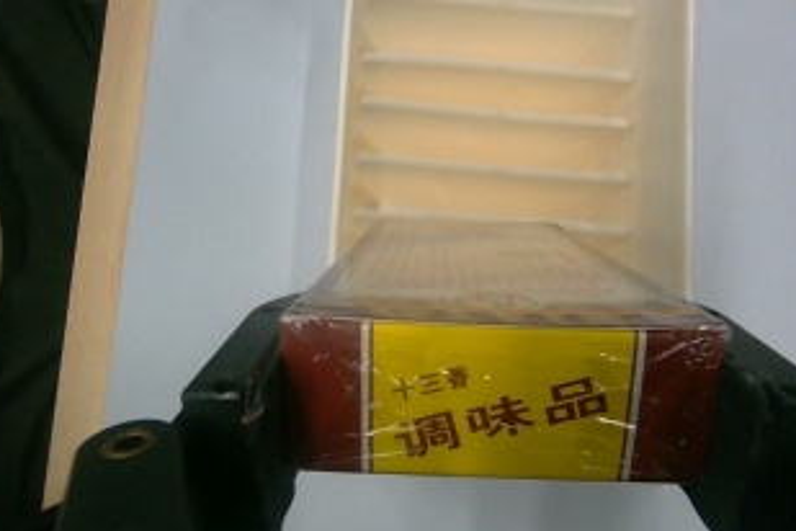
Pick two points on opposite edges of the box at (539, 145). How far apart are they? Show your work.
Actual size ≈ 14.8 cm
Endpoints: (339, 143), (690, 147)
Apparent size = √((690 − 339)² + (147 − 143)²) = 351 px
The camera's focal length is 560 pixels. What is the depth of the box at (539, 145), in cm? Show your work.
Depth = focal length × actual size ÷ apparent size = 560 × 14.8 ÷ 351 = 23.6 cm
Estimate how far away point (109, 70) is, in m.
0.320
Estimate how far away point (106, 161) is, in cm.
31.5
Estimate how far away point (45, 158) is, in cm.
33.0
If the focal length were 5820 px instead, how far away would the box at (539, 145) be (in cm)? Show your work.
Depth = focal length × actual size ÷ apparent size = 5820 × 14.8 ÷ 351 = 245.4 cm
